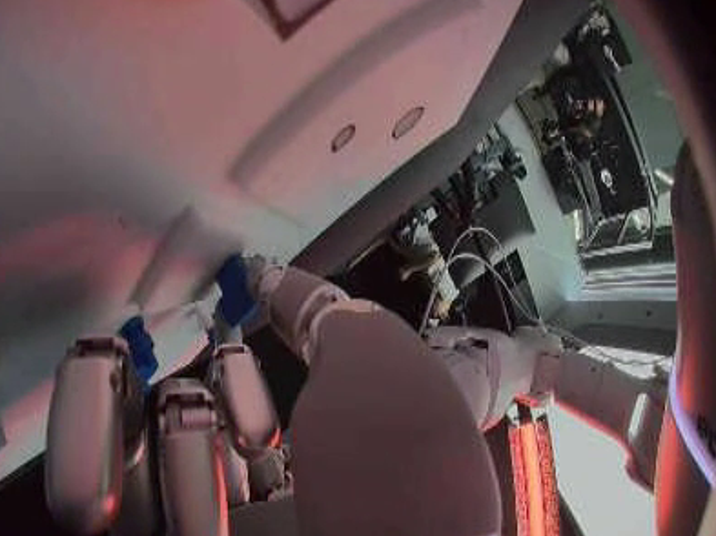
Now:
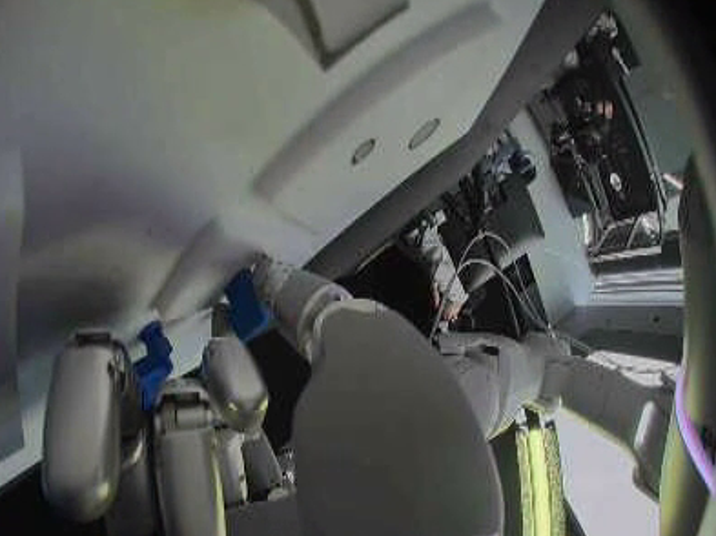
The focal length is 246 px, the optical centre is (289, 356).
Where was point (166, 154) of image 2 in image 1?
[136, 141]
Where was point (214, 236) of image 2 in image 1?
[191, 227]
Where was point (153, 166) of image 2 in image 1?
[123, 154]
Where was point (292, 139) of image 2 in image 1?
[267, 125]
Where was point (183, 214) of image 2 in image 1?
[157, 203]
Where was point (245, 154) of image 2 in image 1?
[218, 140]
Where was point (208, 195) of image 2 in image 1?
[182, 184]
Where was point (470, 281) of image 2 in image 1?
[461, 277]
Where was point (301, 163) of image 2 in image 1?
[277, 149]
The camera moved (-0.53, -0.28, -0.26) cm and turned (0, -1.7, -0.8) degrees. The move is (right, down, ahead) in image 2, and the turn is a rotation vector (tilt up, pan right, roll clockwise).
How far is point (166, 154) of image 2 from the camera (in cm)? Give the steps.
Same point in image 1: (136, 141)
Lens distortion: too large to triangulate
Depth by eye ≈ 4.8 cm
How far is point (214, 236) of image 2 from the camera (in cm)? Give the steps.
Same point in image 1: (191, 227)
Lens distortion: too large to triangulate
Depth by eye ≈ 8.8 cm
